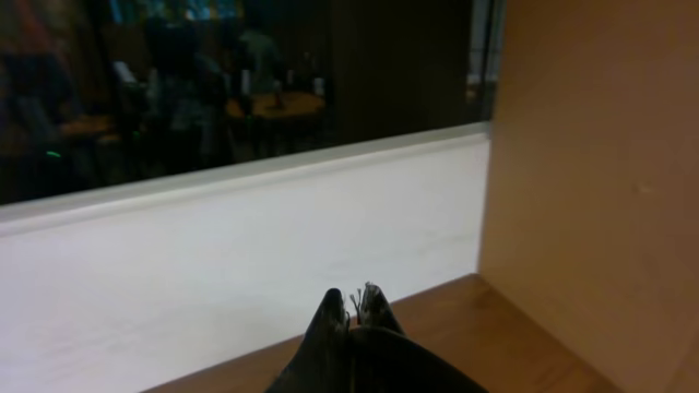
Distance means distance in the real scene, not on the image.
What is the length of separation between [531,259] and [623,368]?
22.8 cm

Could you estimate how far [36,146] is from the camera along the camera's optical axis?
686 millimetres

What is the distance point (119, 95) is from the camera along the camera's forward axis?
0.712m

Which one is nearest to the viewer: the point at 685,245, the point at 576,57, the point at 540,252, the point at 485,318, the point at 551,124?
the point at 685,245

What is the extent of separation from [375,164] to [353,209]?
0.097m

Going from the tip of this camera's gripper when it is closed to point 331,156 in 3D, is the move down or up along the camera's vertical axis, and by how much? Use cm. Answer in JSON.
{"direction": "up", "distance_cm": 10.6}

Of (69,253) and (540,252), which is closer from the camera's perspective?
(69,253)

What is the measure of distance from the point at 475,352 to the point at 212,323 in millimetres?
514

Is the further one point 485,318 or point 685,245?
point 485,318

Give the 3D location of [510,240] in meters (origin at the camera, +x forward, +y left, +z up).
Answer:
(0.771, -0.358, -0.100)

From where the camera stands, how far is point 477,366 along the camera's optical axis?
67.0cm

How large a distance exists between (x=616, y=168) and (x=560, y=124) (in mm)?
114

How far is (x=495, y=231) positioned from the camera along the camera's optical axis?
81.0 centimetres

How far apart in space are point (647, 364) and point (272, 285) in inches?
25.32

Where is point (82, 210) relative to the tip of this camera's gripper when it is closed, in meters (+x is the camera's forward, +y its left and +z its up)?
(0.413, 0.381, 0.013)

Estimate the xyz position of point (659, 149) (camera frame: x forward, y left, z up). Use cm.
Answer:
(48.4, -43.2, 6.4)

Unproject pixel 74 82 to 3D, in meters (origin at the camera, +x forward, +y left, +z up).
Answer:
(0.674, 0.522, 0.216)

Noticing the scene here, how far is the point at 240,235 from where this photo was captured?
0.617 meters

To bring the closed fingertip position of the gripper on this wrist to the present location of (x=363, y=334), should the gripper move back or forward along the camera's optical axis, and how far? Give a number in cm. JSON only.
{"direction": "back", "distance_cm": 2.6}

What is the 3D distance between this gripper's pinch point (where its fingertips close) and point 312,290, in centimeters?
65.6

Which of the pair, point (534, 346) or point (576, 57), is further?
point (534, 346)

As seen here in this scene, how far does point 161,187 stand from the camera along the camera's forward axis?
0.559 m

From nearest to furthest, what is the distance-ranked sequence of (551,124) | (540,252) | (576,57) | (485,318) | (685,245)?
(685,245), (576,57), (551,124), (540,252), (485,318)

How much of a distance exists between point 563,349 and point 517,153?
401mm

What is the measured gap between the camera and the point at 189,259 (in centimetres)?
59.4

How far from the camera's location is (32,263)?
50.1 centimetres

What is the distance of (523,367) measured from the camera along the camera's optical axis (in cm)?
66.5
